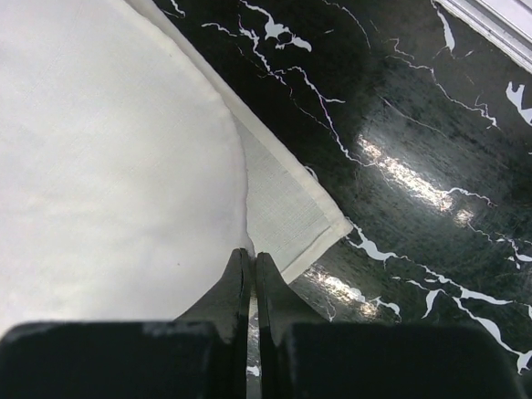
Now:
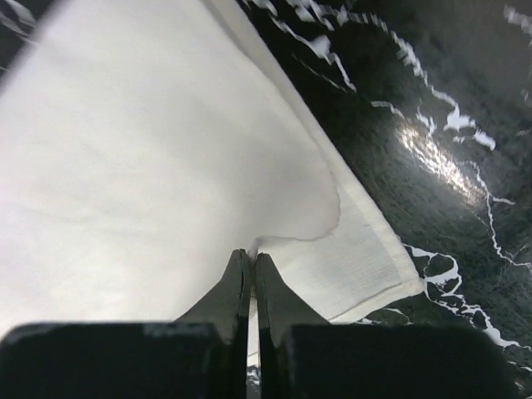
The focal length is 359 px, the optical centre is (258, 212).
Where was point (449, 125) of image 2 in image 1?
[268, 34]
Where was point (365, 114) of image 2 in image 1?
[198, 36]
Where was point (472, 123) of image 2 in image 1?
[286, 29]
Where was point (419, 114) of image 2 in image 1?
[242, 28]
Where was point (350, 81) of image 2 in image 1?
[180, 8]
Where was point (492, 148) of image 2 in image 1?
[309, 50]
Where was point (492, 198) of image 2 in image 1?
[324, 100]
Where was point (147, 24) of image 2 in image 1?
out of view
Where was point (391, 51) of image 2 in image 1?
out of view
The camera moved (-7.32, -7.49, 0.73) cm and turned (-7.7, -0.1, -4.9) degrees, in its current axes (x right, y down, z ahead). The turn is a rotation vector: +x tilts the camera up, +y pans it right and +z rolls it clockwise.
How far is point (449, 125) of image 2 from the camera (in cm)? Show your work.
In image 1: (268, 34)
Lens distortion: small
Corrected for the turn = (268, 34) rotated by (7.7, 0.1, 4.9) degrees = (288, -29)
Shift in x = 288 - 449 = -161 px
Pixels from centre = 288 - 258 = 30 px
Depth = (focal length · move right - pixels from centre · move ahead) / shift = (359 · (-7.32) - 30 · 0.73) / (-161) = (-2627.88 - 21.9) / (-161) = -2649.78 / (-161) = 16.5 cm
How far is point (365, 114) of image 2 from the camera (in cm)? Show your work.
In image 1: (198, 36)
Lens distortion: small
Corrected for the turn = (198, 36) rotated by (7.7, 0.1, 4.9) degrees = (212, -33)
Shift in x = 212 - 365 = -153 px
Pixels from centre = 212 - 258 = -46 px
Depth = (focal length · move right - pixels from centre · move ahead) / shift = (359 · (-7.32) - (-46) · 0.73) / (-153) = (-2627.88 - (-33.58)) / (-153) = -2594.3 / (-153) = 17.0 cm
